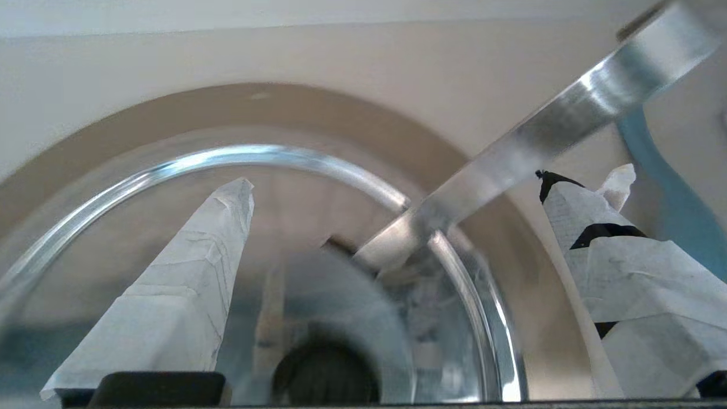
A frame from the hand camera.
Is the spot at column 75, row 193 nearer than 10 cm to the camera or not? no
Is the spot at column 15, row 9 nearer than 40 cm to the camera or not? yes
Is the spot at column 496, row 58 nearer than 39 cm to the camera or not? yes
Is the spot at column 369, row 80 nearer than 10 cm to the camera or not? no
